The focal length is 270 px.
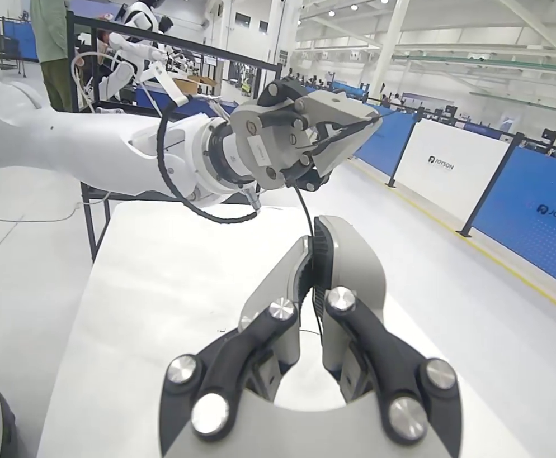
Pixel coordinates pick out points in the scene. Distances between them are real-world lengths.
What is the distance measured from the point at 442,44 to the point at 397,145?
276.1cm

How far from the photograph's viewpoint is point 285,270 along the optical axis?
0.353ft

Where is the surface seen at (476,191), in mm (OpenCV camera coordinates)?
(2377, -447, 2945)

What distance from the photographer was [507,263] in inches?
101.45

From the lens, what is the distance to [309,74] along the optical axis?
648.1 centimetres

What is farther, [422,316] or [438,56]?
[438,56]

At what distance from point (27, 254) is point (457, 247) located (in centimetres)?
361.4

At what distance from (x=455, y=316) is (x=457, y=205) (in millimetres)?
1991

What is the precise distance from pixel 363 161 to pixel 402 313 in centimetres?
489.8

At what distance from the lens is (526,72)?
4032 mm

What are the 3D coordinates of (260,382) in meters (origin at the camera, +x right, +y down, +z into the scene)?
(-0.004, 0.045, 0.077)

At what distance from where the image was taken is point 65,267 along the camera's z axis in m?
1.490

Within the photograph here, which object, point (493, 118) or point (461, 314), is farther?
point (493, 118)

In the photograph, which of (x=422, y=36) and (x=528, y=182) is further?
(x=422, y=36)

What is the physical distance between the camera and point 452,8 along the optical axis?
4.632 meters

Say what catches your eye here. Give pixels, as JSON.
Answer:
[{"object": "zip tie", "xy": [305, 205]}]

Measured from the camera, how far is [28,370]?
0.984m

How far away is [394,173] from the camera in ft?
13.933
